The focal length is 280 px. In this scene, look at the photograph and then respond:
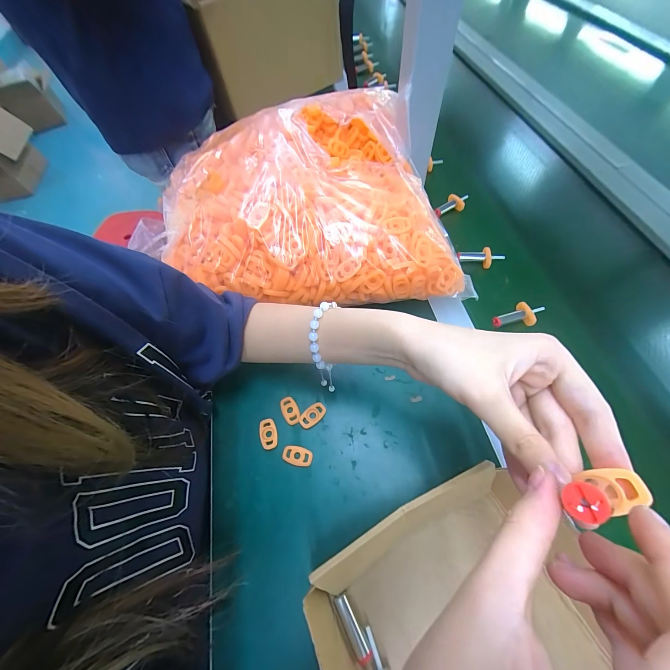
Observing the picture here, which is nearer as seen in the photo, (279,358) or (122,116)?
(279,358)

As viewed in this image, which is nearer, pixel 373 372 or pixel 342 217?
pixel 342 217

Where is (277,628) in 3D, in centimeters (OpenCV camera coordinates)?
(-5.0, 25.4, 24.6)

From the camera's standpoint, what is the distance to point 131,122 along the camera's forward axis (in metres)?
0.482

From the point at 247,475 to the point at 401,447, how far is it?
169 mm

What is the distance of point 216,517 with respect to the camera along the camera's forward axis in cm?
28.3

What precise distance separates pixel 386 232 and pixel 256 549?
1.131ft

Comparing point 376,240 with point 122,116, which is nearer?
point 376,240

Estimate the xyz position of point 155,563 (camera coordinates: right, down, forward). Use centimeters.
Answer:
(-14.7, 18.8, 23.3)

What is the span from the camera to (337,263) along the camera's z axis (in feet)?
1.036

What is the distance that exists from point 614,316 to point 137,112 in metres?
1.254

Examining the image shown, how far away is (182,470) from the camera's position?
275 millimetres

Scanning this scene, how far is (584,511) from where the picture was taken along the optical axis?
107 millimetres

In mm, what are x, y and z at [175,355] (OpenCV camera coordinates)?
(-146, 19, 261)

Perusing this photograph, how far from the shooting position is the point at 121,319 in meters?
0.207

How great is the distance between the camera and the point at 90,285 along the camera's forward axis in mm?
189

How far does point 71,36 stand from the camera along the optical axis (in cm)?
39.7

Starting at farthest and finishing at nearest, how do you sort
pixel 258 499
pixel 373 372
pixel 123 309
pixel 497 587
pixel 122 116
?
pixel 122 116, pixel 373 372, pixel 258 499, pixel 123 309, pixel 497 587

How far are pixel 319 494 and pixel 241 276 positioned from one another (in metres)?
0.250

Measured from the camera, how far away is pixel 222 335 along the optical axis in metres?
0.279

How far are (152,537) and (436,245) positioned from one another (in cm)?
38.9

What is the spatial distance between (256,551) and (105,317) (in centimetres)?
24.5

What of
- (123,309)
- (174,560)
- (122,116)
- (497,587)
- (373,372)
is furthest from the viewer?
(122,116)
